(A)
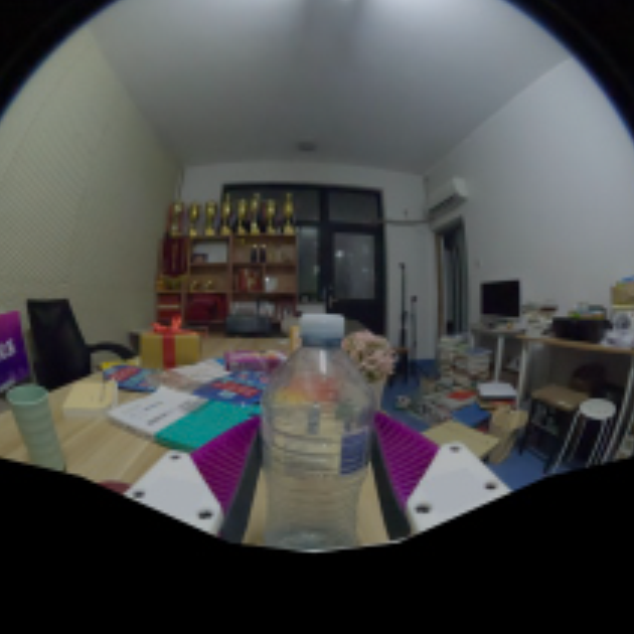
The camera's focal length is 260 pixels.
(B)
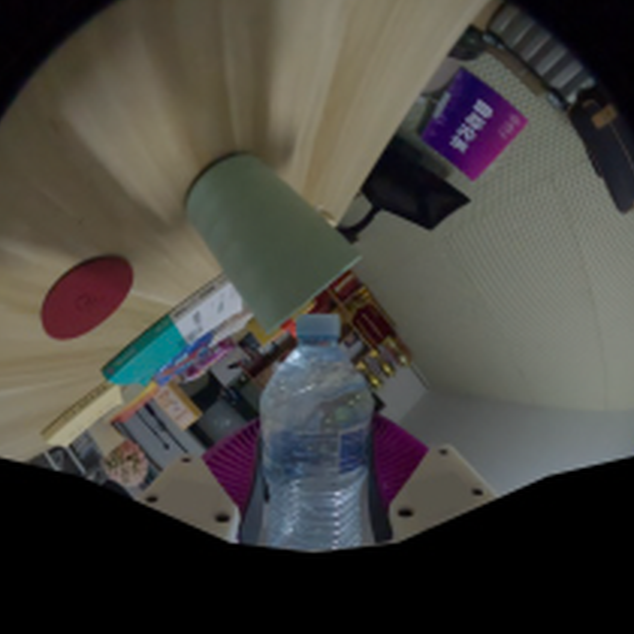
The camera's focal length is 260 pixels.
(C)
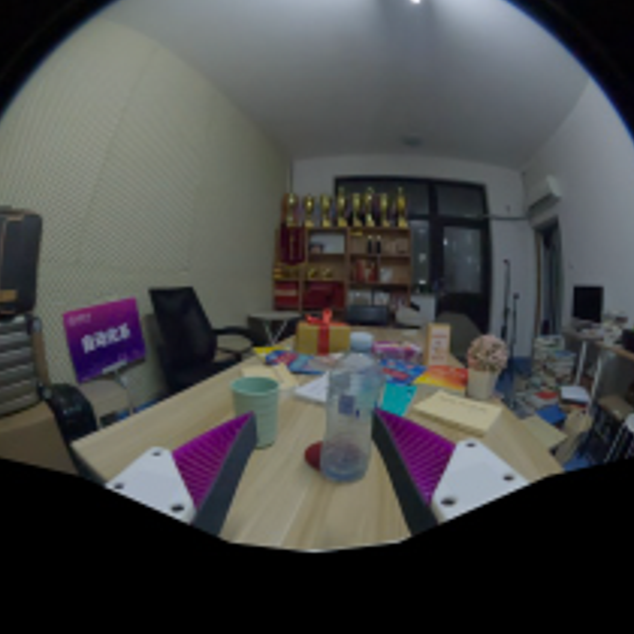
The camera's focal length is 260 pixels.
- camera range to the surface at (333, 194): 3.58 m.
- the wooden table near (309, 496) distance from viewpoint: 0.29 m.
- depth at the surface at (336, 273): 3.55 m.
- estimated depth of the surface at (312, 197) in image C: 3.52 m.
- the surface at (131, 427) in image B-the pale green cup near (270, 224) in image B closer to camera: The pale green cup near (270, 224) in image B.
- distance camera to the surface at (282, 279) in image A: 3.30 m.
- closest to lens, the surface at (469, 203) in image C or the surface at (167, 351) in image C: The surface at (167, 351) in image C.
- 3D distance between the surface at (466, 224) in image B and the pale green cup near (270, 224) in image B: 1.78 m.
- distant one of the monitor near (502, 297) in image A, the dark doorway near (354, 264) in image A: The dark doorway.
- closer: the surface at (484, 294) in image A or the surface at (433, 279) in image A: The surface at (484, 294) in image A.
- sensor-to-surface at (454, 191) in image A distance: 2.59 m.
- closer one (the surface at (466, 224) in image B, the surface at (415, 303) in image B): The surface at (466, 224) in image B.
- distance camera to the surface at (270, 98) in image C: 1.99 m.
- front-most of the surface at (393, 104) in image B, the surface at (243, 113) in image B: The surface at (243, 113) in image B.
